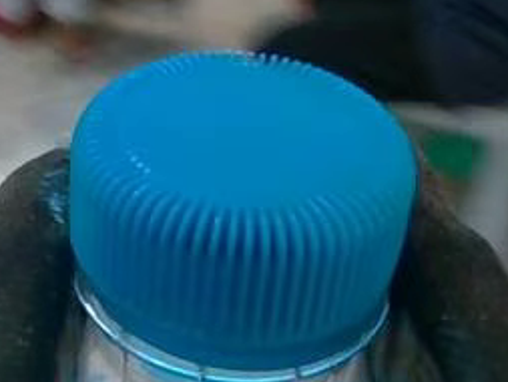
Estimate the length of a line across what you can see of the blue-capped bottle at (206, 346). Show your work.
Actual span ~ 2.5 cm
Opposite edges: (83, 346), (366, 348)
Apparent span = sqrt((366 - 83)**2 + (348 - 346)**2) = 283 px
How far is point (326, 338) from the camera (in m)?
0.068
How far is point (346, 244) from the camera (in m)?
0.064
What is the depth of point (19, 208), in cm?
7.9
